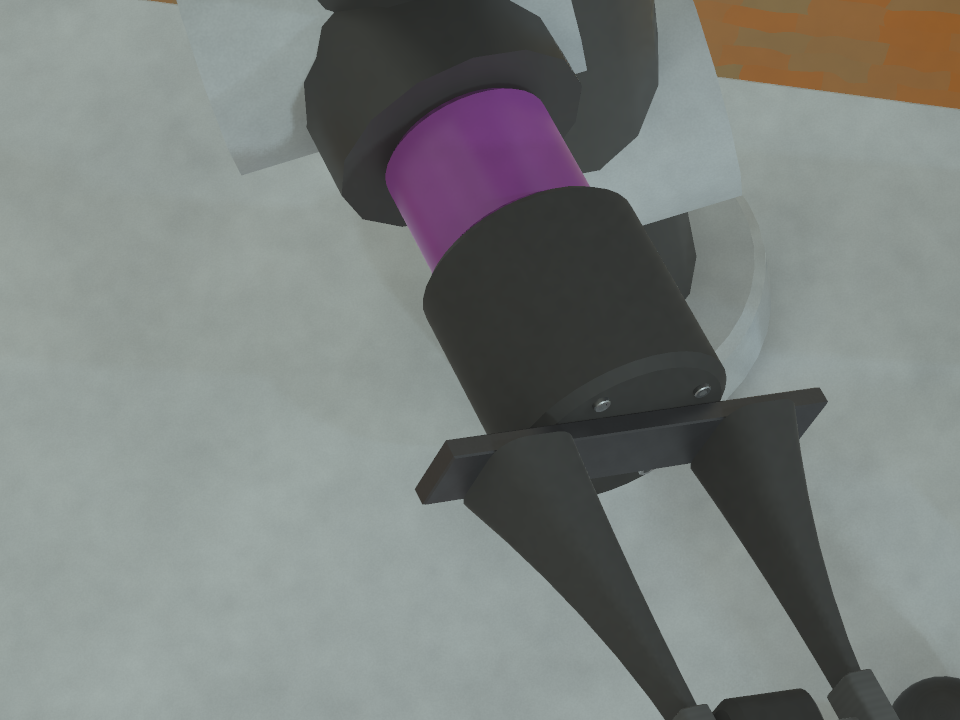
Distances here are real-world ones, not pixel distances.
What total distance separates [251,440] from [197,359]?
4.7 cm

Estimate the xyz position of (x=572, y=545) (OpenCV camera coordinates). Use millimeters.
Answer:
(24, 48, 776)

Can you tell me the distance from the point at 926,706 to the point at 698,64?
242 mm

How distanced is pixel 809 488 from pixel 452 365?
0.366m

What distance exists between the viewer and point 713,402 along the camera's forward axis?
0.827m

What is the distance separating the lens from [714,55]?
2114 mm

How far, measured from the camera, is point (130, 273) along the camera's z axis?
4.177 feet

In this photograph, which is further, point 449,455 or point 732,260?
point 732,260

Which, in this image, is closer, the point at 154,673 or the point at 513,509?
the point at 513,509

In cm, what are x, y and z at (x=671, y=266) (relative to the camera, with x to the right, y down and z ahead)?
(7.3, -3.6, 115.4)

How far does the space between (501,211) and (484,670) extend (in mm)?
371

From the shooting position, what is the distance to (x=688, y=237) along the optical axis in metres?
1.168

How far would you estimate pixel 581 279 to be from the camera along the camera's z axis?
80.7 centimetres

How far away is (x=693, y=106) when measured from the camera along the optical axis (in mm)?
1052

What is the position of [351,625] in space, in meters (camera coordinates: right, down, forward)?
(-0.050, 0.104, 1.174)

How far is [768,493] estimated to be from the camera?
0.814 m

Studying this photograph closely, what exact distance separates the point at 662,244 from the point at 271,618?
214mm

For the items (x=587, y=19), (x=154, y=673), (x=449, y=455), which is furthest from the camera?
(x=154, y=673)

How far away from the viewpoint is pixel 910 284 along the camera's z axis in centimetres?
120.8

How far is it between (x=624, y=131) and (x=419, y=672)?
0.243 metres

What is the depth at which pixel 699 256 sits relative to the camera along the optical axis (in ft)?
3.903

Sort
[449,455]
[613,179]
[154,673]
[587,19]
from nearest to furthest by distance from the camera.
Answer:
[449,455] < [587,19] < [613,179] < [154,673]

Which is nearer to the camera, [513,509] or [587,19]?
[513,509]
